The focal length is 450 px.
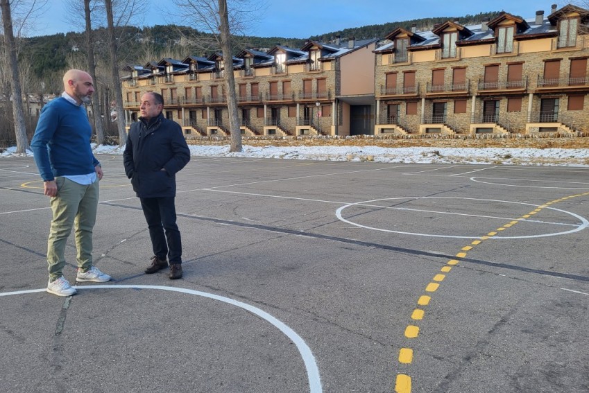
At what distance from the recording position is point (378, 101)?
45281 mm

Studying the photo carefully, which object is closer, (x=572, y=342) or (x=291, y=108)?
(x=572, y=342)

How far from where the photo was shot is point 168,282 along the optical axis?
16.0ft

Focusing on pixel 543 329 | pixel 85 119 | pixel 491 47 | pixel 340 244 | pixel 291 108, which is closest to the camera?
pixel 543 329

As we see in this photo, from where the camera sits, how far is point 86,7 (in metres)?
38.3

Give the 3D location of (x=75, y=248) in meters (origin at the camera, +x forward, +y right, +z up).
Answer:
(6.34, -3.11, -0.74)

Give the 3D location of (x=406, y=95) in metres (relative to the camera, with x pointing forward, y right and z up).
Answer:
(42.94, 10.78, 9.72)

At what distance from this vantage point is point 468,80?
40.5 meters

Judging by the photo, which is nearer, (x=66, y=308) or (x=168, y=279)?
(x=66, y=308)

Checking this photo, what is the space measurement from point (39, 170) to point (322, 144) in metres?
31.4

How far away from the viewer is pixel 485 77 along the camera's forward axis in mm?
39969

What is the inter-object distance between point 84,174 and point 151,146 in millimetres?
760

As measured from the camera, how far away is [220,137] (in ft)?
150

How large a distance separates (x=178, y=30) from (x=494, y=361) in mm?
31691

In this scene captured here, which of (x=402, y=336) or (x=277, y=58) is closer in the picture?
(x=402, y=336)

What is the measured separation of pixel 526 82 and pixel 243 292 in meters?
40.6

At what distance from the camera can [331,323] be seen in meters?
3.81

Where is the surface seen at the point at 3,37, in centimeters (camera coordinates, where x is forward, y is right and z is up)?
(3369, -2188, 1196)

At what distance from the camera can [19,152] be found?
3541 cm

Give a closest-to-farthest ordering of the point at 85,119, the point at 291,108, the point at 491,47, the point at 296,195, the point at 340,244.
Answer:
the point at 85,119
the point at 340,244
the point at 296,195
the point at 491,47
the point at 291,108

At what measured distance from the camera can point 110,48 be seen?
3762 centimetres

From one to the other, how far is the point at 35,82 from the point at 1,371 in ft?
255

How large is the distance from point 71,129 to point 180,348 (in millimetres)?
2609
